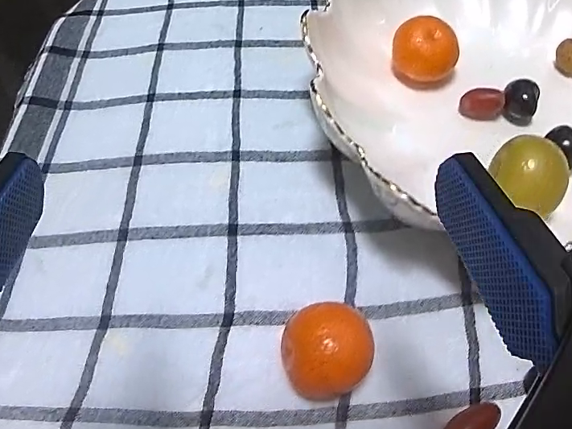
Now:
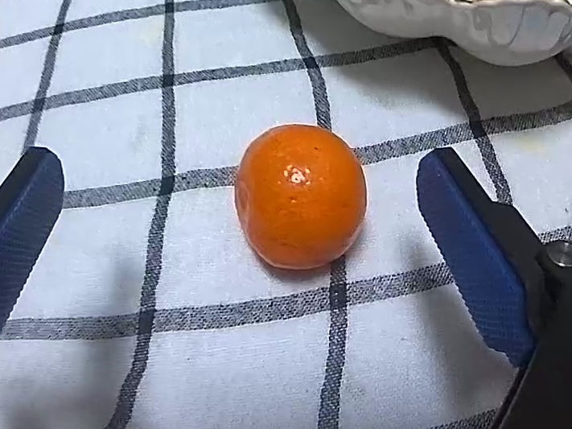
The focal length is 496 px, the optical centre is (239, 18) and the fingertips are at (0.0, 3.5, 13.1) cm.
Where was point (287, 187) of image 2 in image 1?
[321, 356]
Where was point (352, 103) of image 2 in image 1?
[376, 268]
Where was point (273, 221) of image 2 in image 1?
[308, 374]
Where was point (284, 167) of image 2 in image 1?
[321, 342]
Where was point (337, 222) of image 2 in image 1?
[351, 375]
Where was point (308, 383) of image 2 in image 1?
out of view
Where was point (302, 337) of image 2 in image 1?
out of view
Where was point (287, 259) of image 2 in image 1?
[313, 392]
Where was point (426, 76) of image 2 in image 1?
[438, 252]
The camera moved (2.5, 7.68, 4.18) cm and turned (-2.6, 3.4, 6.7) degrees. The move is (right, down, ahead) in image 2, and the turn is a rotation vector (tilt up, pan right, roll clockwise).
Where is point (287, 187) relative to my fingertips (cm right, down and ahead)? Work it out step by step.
Same point in image 1: (321, 356)
Lens distortion: too large to triangulate
Depth ≈ 12.9 cm
Right of the camera ≈ 1.3 cm
Down from the camera ≈ 4.6 cm
Offset = (right, down, depth) − fingertips = (1.3, 4.6, 12.9) − (0.0, 3.5, 13.1) = (1.3, 1.1, -0.2) cm
Would the fingertips close on that exact spot? maybe
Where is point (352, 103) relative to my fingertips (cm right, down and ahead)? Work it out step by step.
Same point in image 1: (376, 268)
Lens distortion: too large to triangulate
Depth ≈ 19.6 cm
Right of the camera ≈ 4.6 cm
Down from the camera ≈ 3.5 cm
Offset = (right, down, depth) − fingertips = (4.6, 3.5, 19.6) − (0.0, 3.5, 13.1) = (4.6, 0.0, 6.5) cm
Would the fingertips close on that exact spot? no
